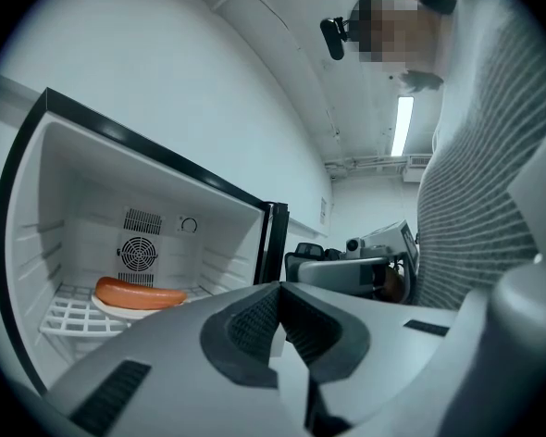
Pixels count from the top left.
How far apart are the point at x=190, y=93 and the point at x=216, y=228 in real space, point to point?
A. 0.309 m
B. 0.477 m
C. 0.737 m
C. 0.737 m
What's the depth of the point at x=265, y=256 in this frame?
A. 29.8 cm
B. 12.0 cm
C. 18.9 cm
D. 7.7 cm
A. 29.8 cm
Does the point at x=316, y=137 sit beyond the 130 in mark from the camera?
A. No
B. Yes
A. No
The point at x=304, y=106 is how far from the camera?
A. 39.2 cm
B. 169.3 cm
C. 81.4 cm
B. 169.3 cm
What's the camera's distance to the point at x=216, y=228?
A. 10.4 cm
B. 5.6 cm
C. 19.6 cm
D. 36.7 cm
D. 36.7 cm
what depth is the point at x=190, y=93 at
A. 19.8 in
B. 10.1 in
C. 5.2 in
A. 19.8 in
